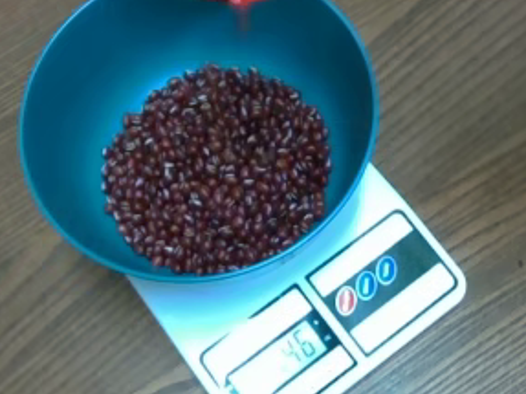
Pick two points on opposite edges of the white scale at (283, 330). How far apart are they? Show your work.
True size ~ 15.2 cm
Edges: (193, 369), (411, 211)
Size in pixels = sqrt((411 - 193)**2 + (369 - 211)**2) = 269 px
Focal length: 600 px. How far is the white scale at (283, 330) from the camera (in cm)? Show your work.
Distance = focal length * true size / size in pixels = 600 * 15.2 / 269 = 33.9 cm
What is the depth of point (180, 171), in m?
0.319
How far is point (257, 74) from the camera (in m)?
0.341
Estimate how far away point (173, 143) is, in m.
0.326
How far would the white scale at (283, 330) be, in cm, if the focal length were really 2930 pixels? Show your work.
Distance = focal length * true size / size in pixels = 2930 * 15.2 / 269 = 165.6 cm
